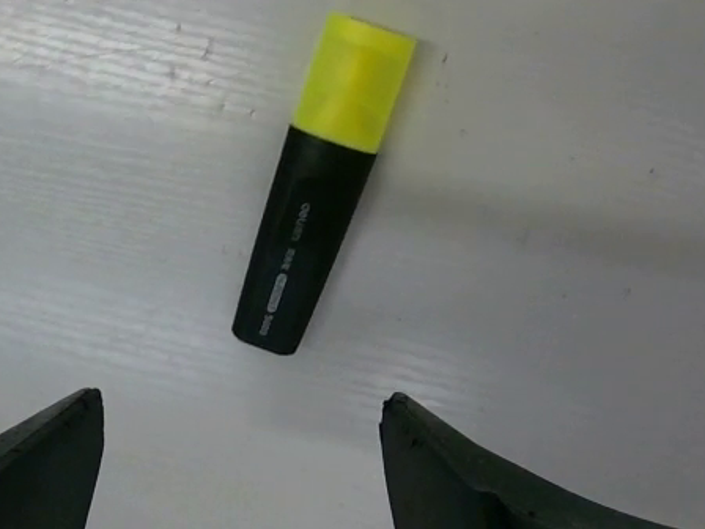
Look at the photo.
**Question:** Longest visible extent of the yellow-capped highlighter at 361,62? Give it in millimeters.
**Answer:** 104 millimeters

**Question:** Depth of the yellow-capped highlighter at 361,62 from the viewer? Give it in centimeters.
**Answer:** 16.9 centimeters

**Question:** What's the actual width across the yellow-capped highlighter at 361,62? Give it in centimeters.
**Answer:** 2.6 centimeters

